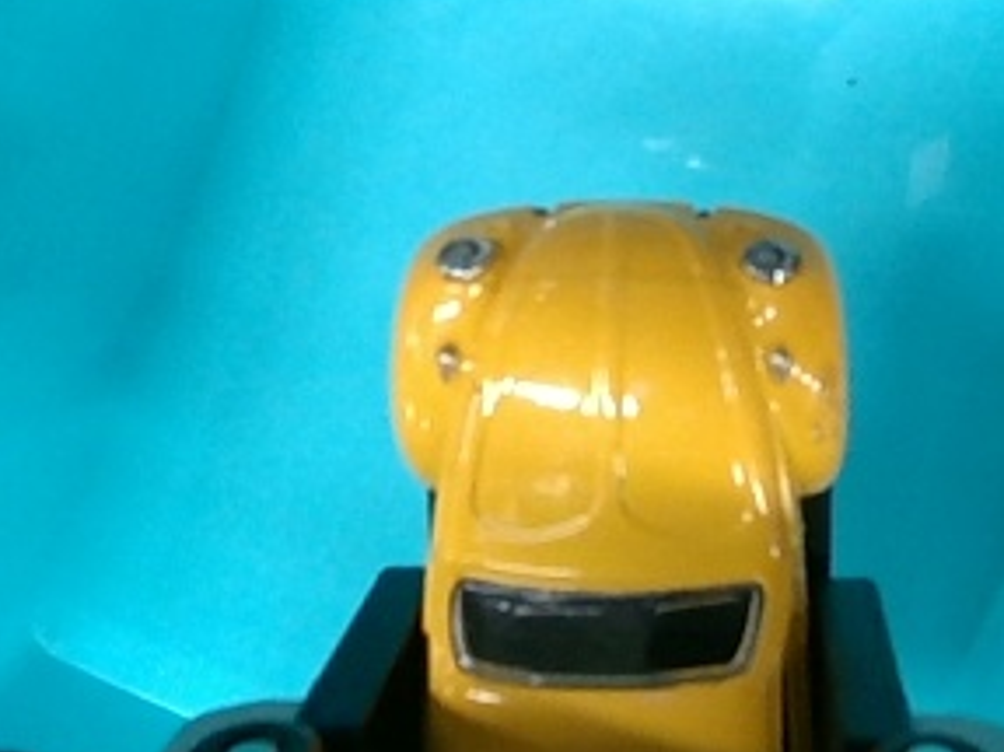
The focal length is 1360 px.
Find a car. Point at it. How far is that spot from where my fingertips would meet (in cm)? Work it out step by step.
Where the fingertips would meet: pixel (625, 699), depth ≈ 16.4 cm
Car: pixel (617, 382), depth ≈ 13.1 cm
Ahead = object depth - fingertip depth = 13.1 - 16.4 = -3.3 cm
Right of the fingertips ≈ 0.1 cm
Down from the fingertips ≈ -4.3 cm
Total distance = √(ahead² + right² + down²) = √((-3.3)² + 0.1² + (-4.3)²) = 5.4 cm
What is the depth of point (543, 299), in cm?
13.7
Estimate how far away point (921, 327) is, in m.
0.32
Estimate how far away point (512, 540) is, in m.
0.13
